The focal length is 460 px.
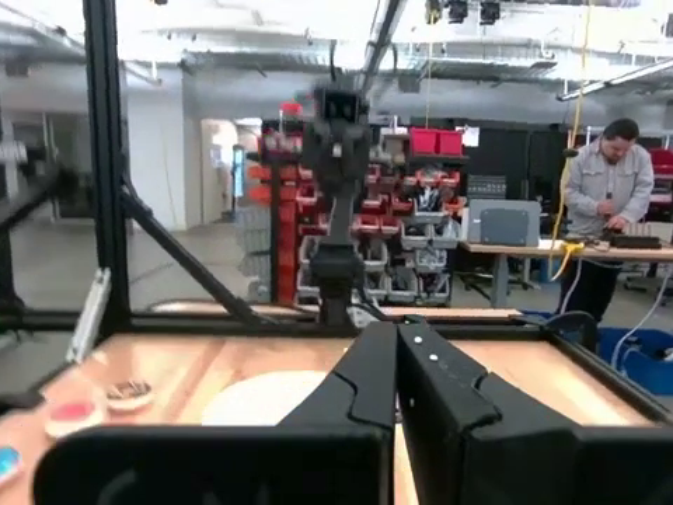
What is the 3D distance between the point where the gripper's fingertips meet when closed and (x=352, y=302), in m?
0.690

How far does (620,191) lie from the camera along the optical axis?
2332mm

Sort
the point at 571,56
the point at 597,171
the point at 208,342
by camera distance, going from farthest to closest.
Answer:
the point at 571,56
the point at 597,171
the point at 208,342

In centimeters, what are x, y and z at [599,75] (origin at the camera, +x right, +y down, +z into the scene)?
(281.0, -189.3, 468.4)

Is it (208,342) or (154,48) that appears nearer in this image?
(208,342)

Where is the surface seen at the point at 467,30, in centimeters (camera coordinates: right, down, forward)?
(129.8, -219.2, 438.9)

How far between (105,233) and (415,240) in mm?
1843

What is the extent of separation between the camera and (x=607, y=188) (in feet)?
7.711

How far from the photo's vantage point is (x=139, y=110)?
4.842 m

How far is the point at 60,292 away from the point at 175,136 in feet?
7.581

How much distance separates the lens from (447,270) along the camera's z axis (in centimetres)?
246.2

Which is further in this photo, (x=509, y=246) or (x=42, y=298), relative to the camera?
(x=42, y=298)

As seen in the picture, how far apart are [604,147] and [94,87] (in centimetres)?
244.5

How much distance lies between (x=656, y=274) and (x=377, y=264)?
293.0 centimetres

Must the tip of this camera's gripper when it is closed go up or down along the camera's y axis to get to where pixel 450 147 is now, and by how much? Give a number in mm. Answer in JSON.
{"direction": "up", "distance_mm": 589}

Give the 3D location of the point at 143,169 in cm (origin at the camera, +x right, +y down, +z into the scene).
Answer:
(-207.3, -89.8, 490.5)

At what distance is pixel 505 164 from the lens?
12.491 feet

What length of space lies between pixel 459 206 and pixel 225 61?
3.517 metres

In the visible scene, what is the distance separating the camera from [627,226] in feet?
7.884

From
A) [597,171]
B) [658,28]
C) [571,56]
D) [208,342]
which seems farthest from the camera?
[571,56]

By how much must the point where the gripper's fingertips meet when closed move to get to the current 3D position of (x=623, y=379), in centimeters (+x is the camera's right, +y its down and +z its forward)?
(37.2, 15.2, 47.8)

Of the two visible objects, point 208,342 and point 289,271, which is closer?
point 208,342

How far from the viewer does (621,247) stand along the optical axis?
237.7 cm

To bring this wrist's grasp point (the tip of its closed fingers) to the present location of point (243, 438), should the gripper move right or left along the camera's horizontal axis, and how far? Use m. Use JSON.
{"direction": "left", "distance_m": 0.021}

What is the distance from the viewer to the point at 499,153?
3.818 meters

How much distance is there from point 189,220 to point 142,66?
1.686 m

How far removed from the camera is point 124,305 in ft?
2.380
